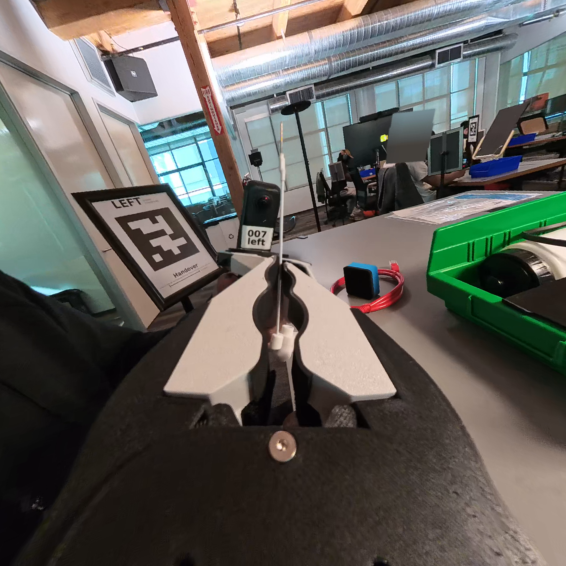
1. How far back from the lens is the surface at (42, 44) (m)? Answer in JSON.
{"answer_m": 2.123}
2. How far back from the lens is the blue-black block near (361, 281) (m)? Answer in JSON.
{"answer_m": 0.364}
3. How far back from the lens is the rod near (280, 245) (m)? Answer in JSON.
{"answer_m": 0.162}
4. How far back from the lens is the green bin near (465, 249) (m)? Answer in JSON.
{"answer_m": 0.285}
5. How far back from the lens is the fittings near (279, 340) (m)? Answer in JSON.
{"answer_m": 0.138}
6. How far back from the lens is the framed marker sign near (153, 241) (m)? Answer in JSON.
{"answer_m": 0.593}
